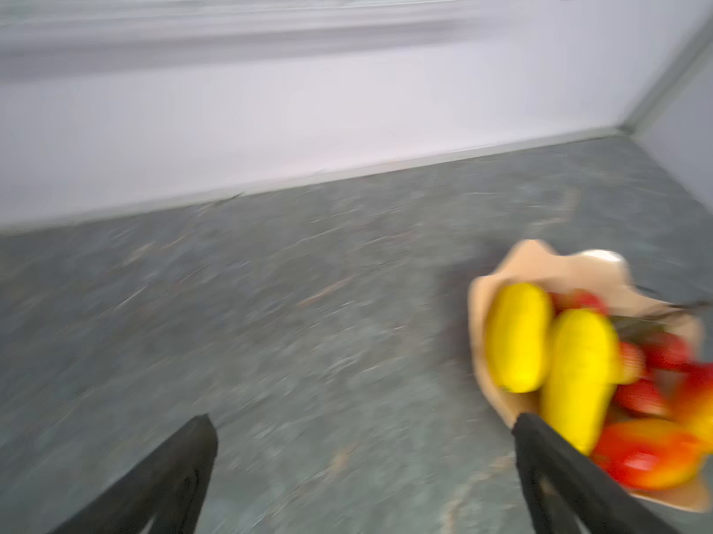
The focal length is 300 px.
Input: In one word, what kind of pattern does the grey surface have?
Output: Marbled
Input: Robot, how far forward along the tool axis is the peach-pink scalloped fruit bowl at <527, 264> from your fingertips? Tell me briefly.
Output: 26.7 centimeters or so.
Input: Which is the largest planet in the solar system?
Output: Jupiter
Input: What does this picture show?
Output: A wavy-edged, peach-coloured bowl of yellow and red fruit-like items sits on a grey marbled surface, with two dark gripper fingers at the bottom edge.
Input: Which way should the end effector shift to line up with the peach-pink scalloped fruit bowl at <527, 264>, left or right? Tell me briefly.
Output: Right.
